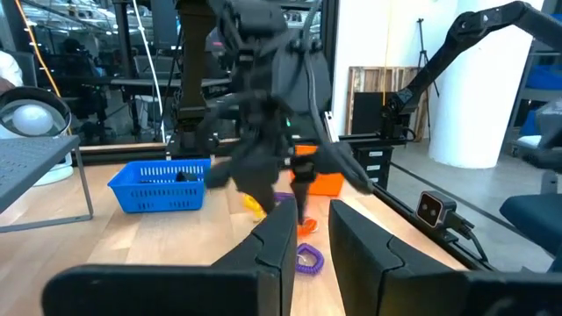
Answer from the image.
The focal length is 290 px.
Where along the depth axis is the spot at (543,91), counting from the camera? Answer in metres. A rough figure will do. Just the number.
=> 2.3
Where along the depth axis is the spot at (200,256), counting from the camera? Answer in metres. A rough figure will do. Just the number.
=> 0.4
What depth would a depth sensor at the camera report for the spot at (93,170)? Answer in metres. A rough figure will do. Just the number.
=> 0.6
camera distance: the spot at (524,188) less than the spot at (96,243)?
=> No.
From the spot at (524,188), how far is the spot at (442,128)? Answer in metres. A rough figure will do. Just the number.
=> 0.8
